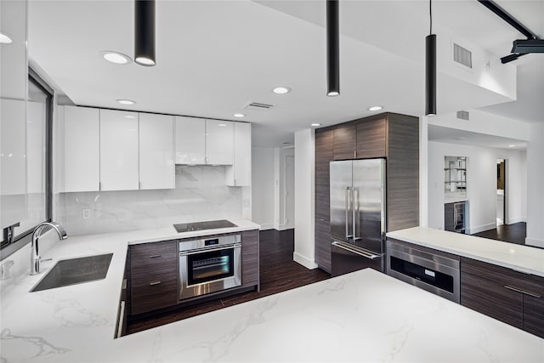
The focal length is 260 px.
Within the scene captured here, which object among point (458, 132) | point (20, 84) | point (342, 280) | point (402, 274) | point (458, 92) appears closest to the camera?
point (20, 84)

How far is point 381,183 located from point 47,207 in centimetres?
339

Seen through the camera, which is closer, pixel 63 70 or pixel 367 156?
pixel 63 70

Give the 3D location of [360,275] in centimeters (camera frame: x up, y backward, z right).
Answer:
(-54, -146, 51)

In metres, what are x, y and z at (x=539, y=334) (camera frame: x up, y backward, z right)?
(-1.03, -1.73, 1.80)

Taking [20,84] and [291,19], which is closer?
[20,84]

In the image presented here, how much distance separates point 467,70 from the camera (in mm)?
1908

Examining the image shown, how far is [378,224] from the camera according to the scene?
2.94m

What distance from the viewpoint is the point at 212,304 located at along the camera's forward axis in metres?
2.92

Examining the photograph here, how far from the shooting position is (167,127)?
9.59ft

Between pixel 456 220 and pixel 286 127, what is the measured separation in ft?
16.4

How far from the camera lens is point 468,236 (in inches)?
104

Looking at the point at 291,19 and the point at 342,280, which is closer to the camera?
the point at 291,19

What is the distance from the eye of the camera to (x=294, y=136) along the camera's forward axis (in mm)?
4621

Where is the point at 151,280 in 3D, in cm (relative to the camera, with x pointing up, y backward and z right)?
(-101, -260, -122)

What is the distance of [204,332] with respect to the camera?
3.01 feet

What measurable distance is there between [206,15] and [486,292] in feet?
8.84

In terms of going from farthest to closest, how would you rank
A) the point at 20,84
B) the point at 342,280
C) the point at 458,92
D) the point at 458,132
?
the point at 458,132 > the point at 458,92 > the point at 342,280 > the point at 20,84

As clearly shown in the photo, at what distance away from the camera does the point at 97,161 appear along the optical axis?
8.57 feet

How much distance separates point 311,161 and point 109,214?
9.10ft

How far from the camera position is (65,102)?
262 cm

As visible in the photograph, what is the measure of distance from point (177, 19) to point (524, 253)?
2916mm

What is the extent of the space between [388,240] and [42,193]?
3465 mm
